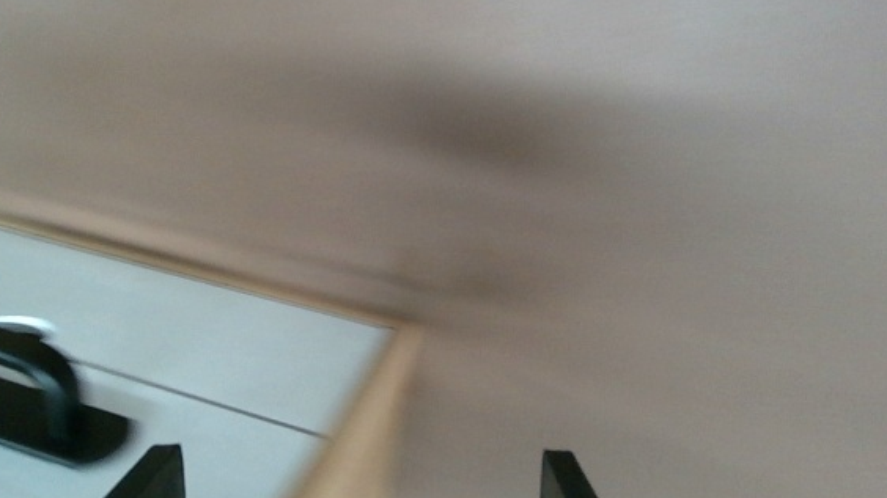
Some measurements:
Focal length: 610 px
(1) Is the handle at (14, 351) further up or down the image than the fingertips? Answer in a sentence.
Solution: The handle at (14, 351) is further up in the image.
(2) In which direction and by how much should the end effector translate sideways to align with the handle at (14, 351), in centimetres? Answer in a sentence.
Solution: To line the gripper up with the handle at (14, 351), it needs to move 12.8 cm to the left.
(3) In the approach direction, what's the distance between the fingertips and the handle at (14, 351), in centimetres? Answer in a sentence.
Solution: The gripper's remaining advance to be level with the handle at (14, 351) is 5.3 cm.
